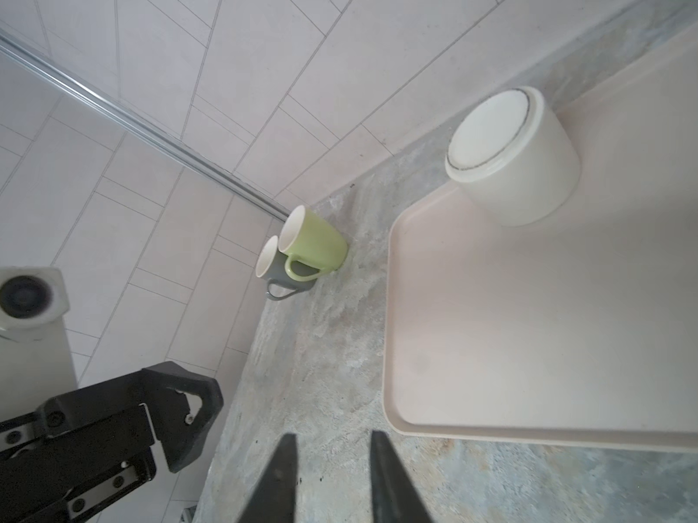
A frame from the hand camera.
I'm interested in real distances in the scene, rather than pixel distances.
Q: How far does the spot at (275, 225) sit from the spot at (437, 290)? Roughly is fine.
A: 65 cm.
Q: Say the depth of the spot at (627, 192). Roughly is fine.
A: 24 cm.
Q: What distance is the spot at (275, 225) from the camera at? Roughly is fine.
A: 89 cm.
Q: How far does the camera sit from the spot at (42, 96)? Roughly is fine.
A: 59 cm.
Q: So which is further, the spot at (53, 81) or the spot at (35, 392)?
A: The spot at (53, 81).
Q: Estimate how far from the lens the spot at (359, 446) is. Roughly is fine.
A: 34 cm.
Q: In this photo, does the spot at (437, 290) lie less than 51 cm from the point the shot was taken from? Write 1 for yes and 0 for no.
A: 1
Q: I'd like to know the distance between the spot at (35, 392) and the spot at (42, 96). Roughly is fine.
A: 74 cm.
